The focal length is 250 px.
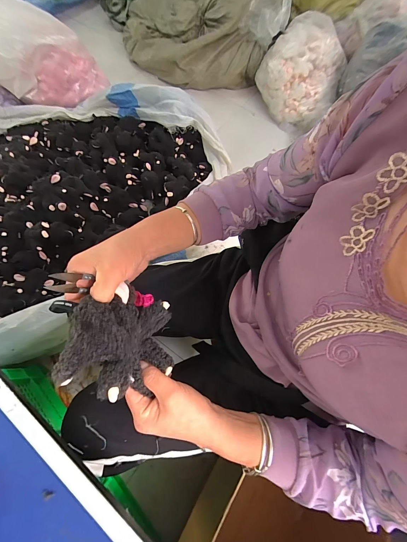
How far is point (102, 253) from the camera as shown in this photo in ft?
0.934

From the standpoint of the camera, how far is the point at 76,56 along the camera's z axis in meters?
0.983

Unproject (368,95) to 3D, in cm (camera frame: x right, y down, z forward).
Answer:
(15.1, -16.0, 22.8)

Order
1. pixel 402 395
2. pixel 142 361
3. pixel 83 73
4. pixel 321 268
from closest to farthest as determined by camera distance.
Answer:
1. pixel 402 395
2. pixel 321 268
3. pixel 142 361
4. pixel 83 73

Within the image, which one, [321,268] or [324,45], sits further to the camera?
[324,45]

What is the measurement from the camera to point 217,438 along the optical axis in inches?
11.13

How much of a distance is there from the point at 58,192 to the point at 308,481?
39.17 inches

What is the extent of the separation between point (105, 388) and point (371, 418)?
0.826 ft

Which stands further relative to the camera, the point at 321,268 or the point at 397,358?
the point at 321,268

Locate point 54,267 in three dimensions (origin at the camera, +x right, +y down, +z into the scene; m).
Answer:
(-0.527, -0.012, 0.869)

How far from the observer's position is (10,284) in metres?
0.809

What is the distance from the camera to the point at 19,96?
0.988 m

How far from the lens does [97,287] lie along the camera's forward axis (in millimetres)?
264

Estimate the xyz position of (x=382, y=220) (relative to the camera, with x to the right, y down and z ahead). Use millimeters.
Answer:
(156, -44, 218)

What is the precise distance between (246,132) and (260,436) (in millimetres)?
1412

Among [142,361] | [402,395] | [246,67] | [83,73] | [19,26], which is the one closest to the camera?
[402,395]

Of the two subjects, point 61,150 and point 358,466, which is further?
point 61,150

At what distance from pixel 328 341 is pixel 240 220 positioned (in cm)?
22.0

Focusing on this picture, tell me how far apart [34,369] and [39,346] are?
0.097 metres

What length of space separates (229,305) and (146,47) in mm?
1448

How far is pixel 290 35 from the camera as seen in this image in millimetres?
1051

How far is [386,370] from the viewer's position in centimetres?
21.1

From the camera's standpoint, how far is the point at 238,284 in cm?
45.5
